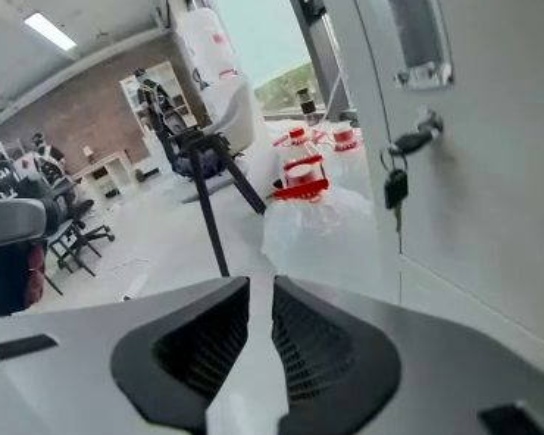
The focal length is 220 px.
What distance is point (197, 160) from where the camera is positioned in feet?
2.513

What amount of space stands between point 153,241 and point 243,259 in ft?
3.094

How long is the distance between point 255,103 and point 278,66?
2.826ft

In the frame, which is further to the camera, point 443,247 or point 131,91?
point 131,91

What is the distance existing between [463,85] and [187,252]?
1.473 meters

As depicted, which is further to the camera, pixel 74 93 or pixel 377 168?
pixel 74 93

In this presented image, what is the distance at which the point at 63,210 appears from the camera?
5.096 feet

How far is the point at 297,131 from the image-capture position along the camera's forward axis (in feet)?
2.711

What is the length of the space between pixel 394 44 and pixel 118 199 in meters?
4.419

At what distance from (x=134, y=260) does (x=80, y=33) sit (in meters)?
3.928

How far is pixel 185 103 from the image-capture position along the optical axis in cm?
384.5

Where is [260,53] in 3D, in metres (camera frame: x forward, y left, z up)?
(1.676, 0.097, 1.491)

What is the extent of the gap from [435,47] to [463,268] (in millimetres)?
166

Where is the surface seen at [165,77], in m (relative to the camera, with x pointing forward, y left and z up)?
(3.489, 2.116, 2.662)

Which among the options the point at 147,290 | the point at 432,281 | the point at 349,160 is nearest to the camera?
the point at 432,281

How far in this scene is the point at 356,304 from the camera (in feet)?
0.267

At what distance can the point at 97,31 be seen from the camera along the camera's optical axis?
2333 millimetres

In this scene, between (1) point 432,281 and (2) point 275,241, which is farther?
(2) point 275,241

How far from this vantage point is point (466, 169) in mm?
113

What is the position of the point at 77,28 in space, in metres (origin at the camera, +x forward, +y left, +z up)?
(1.944, 3.129, 2.770)

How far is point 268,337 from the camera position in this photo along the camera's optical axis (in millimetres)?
750

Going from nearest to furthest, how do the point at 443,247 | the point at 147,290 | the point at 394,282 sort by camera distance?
the point at 443,247 → the point at 394,282 → the point at 147,290

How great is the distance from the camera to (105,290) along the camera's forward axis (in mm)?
1272
